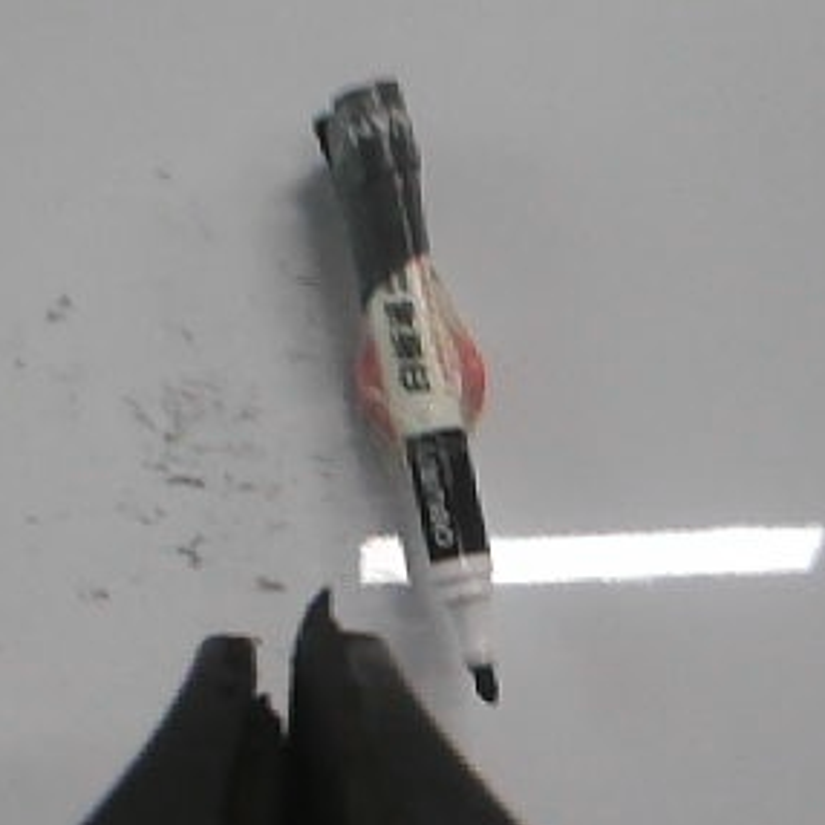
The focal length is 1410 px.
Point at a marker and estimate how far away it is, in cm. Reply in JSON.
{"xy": [422, 379], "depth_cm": 31.0}
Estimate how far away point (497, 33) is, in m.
0.350
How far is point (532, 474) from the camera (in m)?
0.334
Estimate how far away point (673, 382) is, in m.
0.337
